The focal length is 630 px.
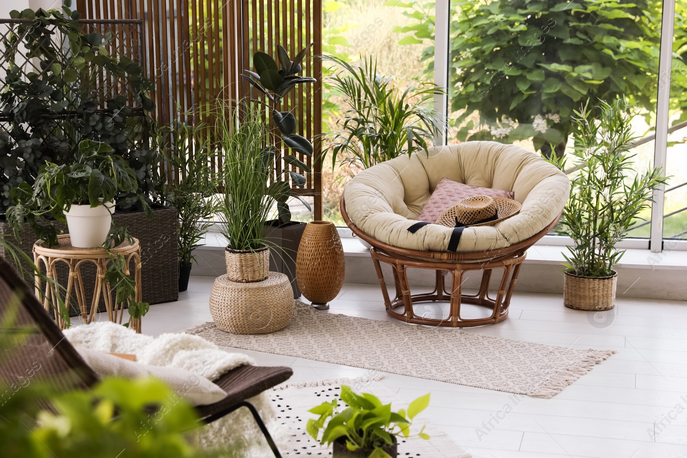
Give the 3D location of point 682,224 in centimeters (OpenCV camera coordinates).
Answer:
(235, -3, 440)

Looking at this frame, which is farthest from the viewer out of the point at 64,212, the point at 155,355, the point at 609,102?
the point at 609,102

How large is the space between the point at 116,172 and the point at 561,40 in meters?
3.24

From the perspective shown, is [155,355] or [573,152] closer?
[155,355]

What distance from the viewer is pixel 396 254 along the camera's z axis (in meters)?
3.38

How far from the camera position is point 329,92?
4.73 meters

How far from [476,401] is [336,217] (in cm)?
270

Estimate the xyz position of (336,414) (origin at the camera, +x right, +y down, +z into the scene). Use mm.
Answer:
(-16, 452, 1549)

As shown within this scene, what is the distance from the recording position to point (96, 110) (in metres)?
3.55

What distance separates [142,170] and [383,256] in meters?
1.48

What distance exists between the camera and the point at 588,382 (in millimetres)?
2631

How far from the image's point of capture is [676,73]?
4.25m

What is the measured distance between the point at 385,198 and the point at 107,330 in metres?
2.06

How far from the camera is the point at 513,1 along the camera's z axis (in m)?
4.44

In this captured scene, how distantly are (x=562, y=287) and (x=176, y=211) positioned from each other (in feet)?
8.12

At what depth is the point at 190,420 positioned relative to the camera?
0.79 ft

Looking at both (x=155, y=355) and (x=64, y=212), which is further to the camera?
(x=64, y=212)

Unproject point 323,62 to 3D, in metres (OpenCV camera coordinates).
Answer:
(-0.14, -1.23, 4.70)

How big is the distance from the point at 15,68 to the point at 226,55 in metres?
1.49

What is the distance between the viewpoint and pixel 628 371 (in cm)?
275

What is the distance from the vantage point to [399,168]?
12.9 ft

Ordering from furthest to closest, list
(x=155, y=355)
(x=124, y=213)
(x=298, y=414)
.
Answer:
(x=124, y=213)
(x=298, y=414)
(x=155, y=355)
